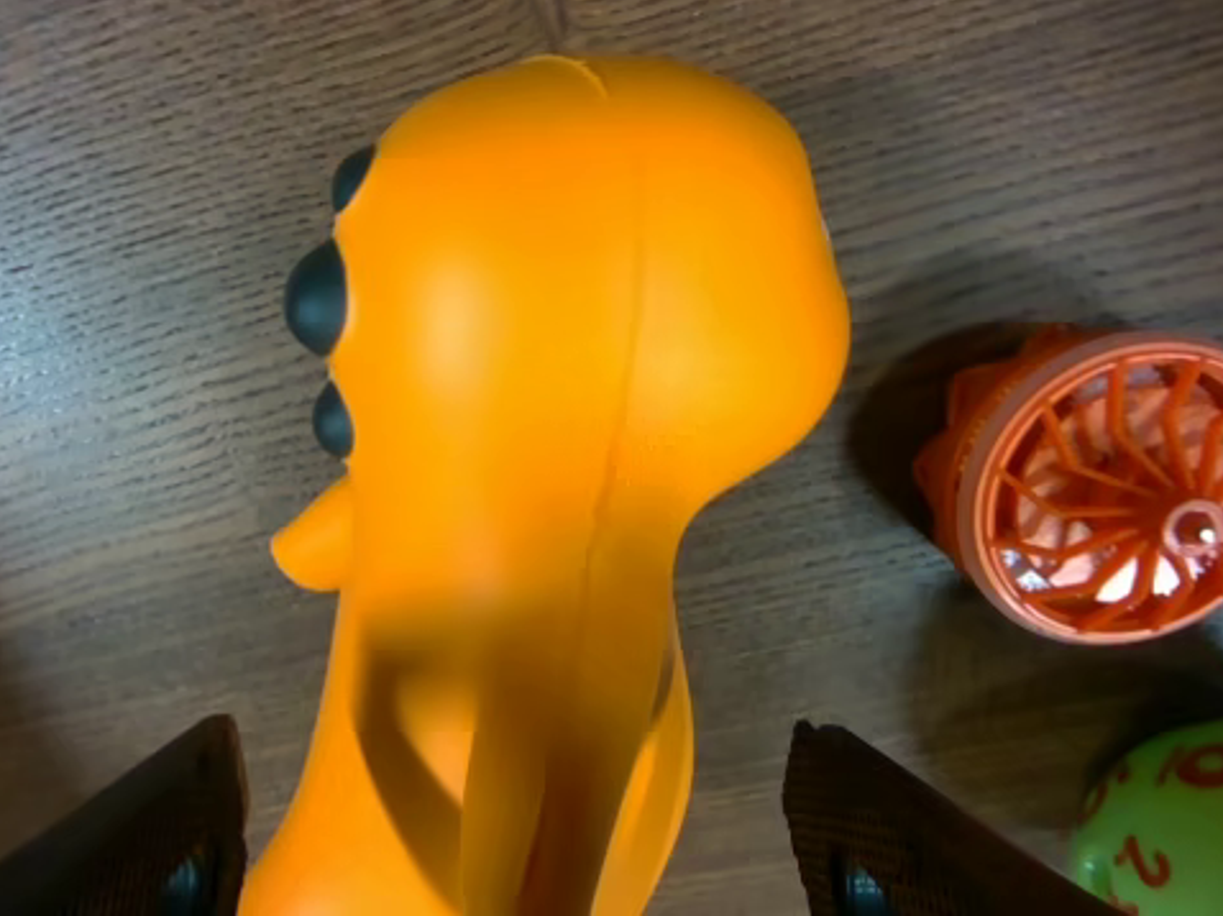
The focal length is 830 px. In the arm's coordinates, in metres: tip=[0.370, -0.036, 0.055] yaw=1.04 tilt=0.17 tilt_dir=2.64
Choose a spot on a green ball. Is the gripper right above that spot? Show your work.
Green ball: pixel (1219, 835)
Spot straight below the gripper: (535, 746)
Error right in the picture ≈ 0.105 m
Error up in the picture ≈ -0.031 m
Picture right, in the arm's axes = (cos(yaw), sin(yaw)) = (cos(1.04), sin(1.04)) = (0.506, 0.862)
Picture up, in the arm's axes = (-sin(yaw), cos(yaw)) = (-0.862, 0.506)
Move = error right × picture right + error up × picture up = 0.105 × (0.506, 0.862) + (-0.031) × (-0.862, 0.506) = (0.080, 0.075) m
Target = tip + move = (0.370, -0.036) + (0.080, 0.075) = (0.450, 0.039) m
Length of the move = √(0.080² + 0.075²) = 0.110 m
Lined up (within 0.02 m)? 0.110 ≥ 0.02, so no
